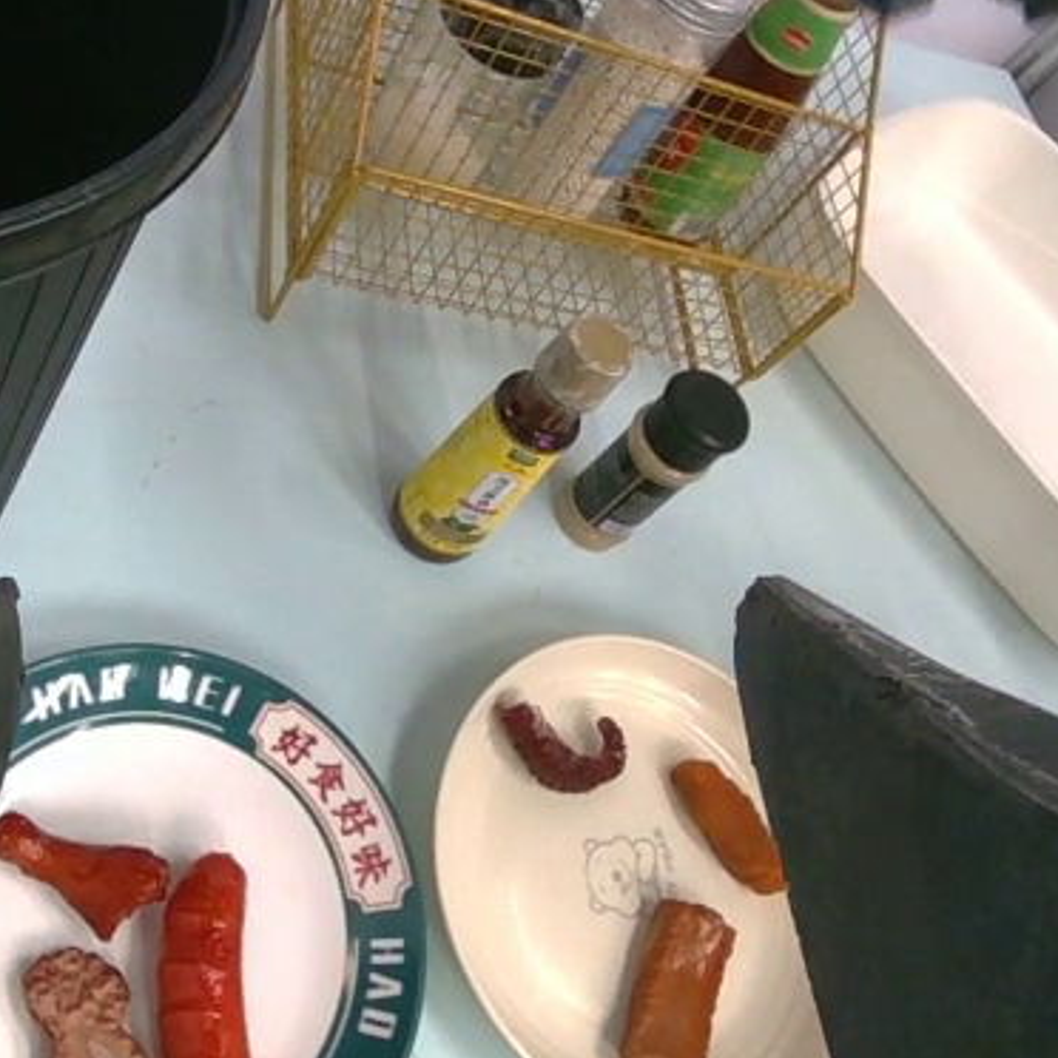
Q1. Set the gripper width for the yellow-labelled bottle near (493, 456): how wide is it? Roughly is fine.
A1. 36 mm

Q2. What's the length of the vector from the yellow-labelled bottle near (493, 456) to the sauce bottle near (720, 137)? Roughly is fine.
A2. 225 mm

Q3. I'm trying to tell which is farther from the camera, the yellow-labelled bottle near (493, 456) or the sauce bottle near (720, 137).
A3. the sauce bottle

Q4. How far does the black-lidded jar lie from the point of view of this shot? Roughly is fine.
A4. 518 mm

